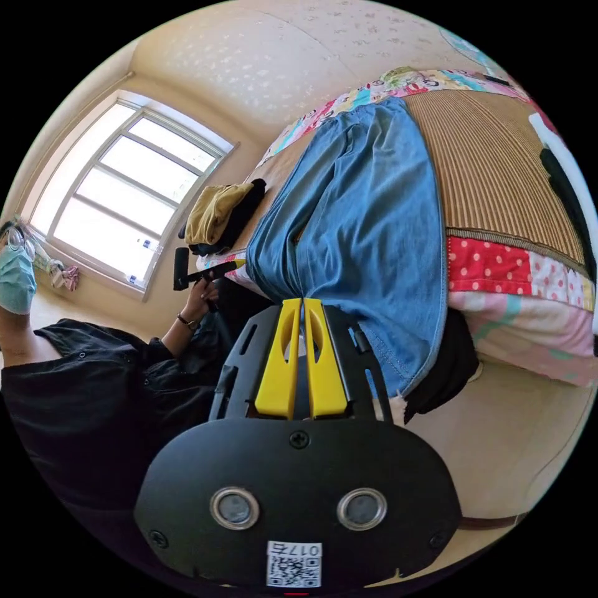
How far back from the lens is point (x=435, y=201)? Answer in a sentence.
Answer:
Seen from the camera, point (x=435, y=201) lies at a depth of 16.0 centimeters.
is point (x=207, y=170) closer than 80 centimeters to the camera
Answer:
no
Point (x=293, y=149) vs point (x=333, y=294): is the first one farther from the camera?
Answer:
yes
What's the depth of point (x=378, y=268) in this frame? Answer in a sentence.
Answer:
Along the camera's viewing axis, point (x=378, y=268) is 21.5 centimeters out.
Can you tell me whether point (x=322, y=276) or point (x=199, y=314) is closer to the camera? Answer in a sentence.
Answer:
Between point (x=322, y=276) and point (x=199, y=314), the one closer to the camera is point (x=322, y=276).
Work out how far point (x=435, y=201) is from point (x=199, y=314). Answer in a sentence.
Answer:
The segment joining point (x=435, y=201) and point (x=199, y=314) has a length of 57.7 centimeters.
